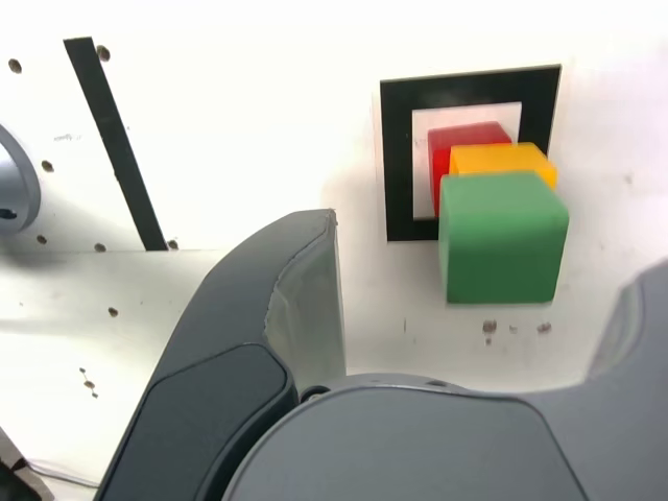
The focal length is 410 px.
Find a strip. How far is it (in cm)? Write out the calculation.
Position in the image: (79, 49)
Edge pixels: (77, 39), (154, 249)
Apparent span = √((154 - 77)² + (249 - 39)²) = 224 px
True span ≈ 14.7 cm
Depth = focal length · true span / apparent span = 410 · 14.7 / 224 = 26.9 cm
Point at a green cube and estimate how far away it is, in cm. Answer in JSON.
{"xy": [504, 221], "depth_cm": 13.4}
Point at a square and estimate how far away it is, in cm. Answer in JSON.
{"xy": [532, 88], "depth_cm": 22.4}
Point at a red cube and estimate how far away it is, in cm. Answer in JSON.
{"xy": [487, 133], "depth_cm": 22.3}
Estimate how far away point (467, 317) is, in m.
0.309
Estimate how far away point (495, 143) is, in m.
0.208
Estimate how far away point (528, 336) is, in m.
0.309
